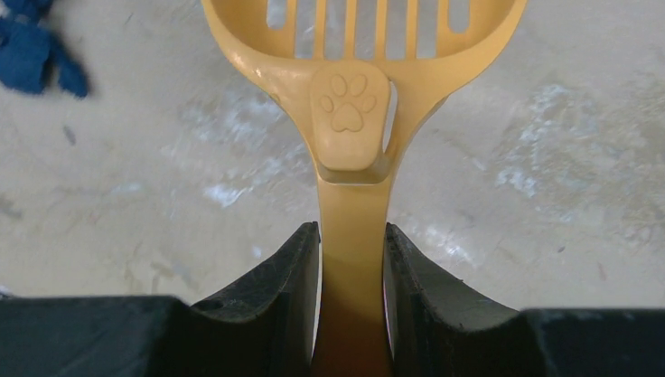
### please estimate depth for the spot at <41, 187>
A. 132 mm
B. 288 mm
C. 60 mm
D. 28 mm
B

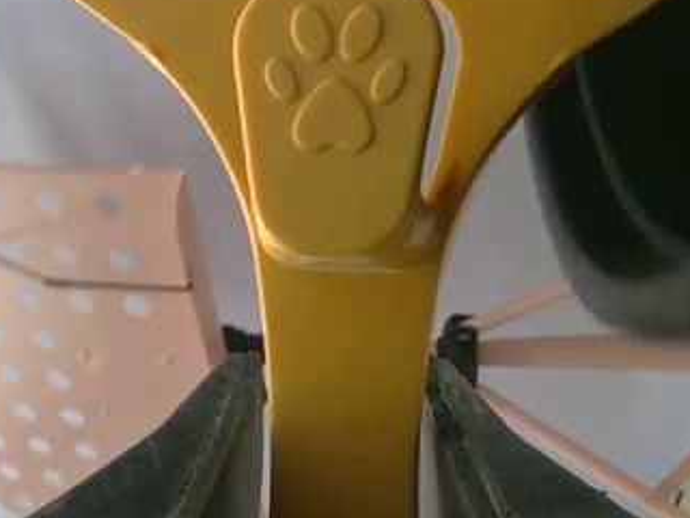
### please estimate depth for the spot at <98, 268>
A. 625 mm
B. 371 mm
A

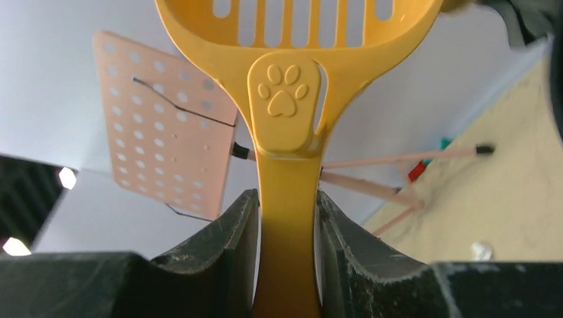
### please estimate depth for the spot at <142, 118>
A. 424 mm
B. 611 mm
B

